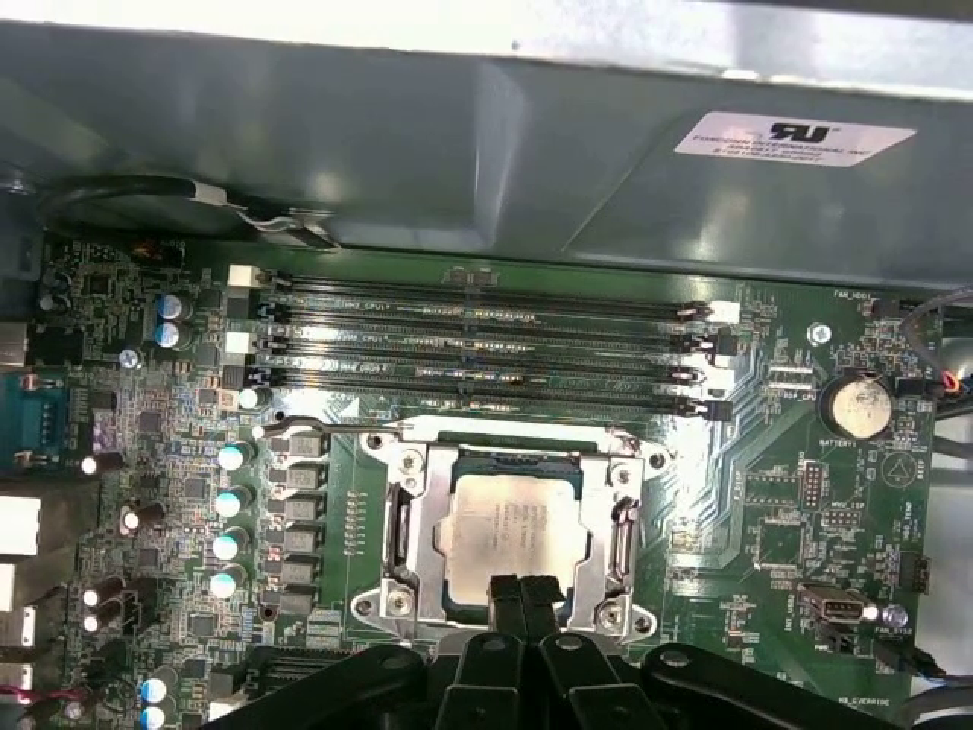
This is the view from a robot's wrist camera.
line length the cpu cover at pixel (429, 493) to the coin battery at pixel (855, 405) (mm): 143
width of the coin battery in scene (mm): 23
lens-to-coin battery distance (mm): 198
